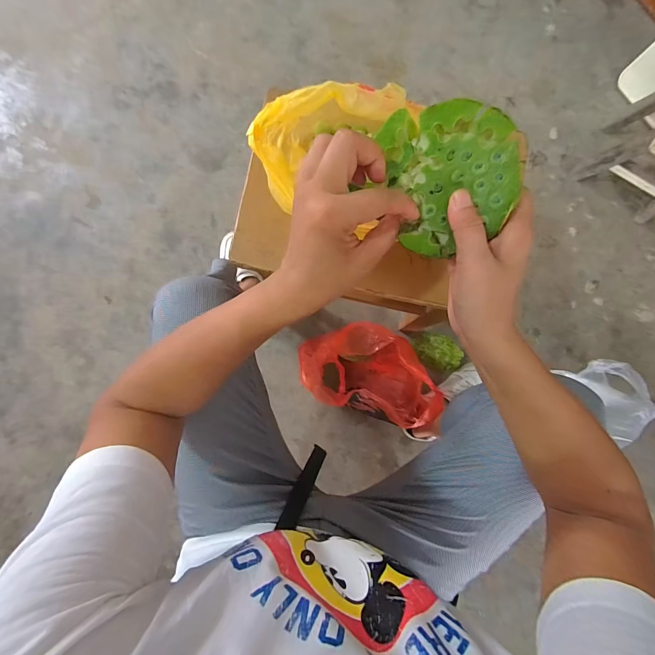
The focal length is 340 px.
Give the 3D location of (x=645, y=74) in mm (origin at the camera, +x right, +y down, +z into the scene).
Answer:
(706, -563, 742)

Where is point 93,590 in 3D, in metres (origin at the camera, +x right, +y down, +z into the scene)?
(-0.123, 0.139, 0.187)

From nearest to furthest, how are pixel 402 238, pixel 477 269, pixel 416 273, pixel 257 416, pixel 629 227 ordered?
pixel 477 269
pixel 402 238
pixel 416 273
pixel 257 416
pixel 629 227

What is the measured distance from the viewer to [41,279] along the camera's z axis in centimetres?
87.9

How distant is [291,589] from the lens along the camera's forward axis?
235mm

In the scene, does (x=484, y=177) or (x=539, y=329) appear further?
(x=539, y=329)

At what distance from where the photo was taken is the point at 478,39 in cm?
82.4

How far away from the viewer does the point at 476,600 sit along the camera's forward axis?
2.404 ft

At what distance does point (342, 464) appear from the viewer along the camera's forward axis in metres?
0.776

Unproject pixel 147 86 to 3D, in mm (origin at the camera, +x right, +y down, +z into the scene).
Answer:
(-462, -623, 888)

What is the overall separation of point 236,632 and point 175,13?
1244 mm

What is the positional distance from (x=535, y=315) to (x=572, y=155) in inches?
14.86

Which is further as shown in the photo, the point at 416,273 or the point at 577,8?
the point at 577,8

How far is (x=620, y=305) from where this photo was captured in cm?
77.8

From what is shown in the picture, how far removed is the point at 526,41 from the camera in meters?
0.812

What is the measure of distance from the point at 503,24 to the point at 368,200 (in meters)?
0.975

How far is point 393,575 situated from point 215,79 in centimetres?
107.1

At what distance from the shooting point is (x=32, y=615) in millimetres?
170

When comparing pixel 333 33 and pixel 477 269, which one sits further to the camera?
pixel 333 33

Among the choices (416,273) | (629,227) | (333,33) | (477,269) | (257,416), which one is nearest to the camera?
(477,269)

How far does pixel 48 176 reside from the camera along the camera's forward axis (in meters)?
0.887

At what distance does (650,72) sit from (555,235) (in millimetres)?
391

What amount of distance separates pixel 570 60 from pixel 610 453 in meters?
0.990
